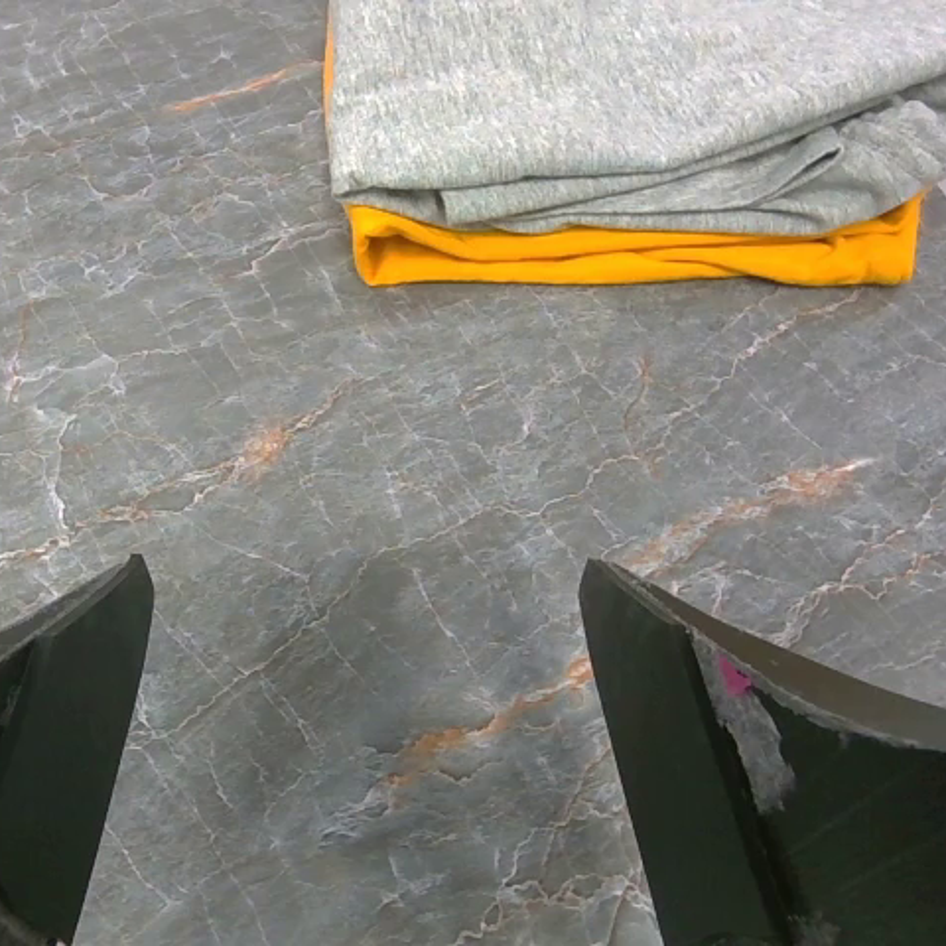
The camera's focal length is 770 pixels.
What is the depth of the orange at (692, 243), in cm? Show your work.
Real size ≈ 19.4 cm
Endpoints: (354, 250), (917, 240)
Size in pixels = √((917 − 354)² + (250 − 240)²) = 563 px
Distance from the camera = focal length × real size ÷ size in pixels = 770 × 19.4 ÷ 563 = 26.5 cm
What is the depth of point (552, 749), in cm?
19.1
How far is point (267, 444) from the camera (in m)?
0.234
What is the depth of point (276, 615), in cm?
20.7
